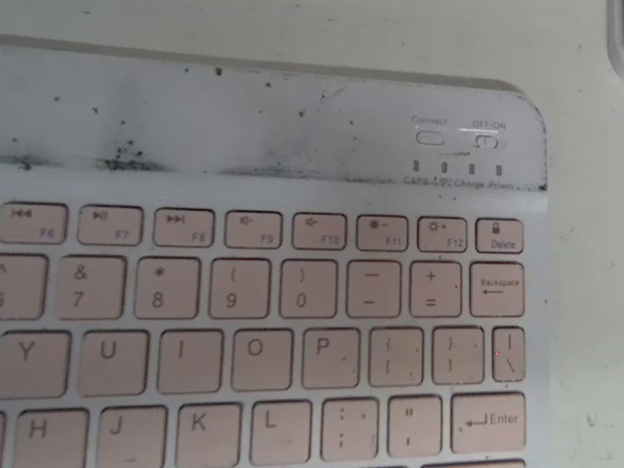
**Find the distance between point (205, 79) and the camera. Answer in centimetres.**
approx. 17.7 centimetres

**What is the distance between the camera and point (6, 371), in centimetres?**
approx. 16.9 centimetres

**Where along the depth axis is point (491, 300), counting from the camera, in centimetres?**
approx. 16.7 centimetres

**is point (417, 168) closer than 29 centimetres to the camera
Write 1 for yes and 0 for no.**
1

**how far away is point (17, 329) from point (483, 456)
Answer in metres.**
approx. 0.115 metres

